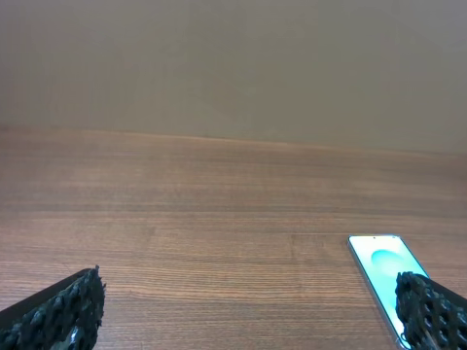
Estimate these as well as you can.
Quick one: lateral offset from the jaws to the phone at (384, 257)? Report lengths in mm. Best guess: 146 millimetres to the right.
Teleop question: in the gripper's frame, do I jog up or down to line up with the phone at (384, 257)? You'd move down.
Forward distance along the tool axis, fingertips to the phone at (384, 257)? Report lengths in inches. Roughly 8.3 inches ahead of the tips.
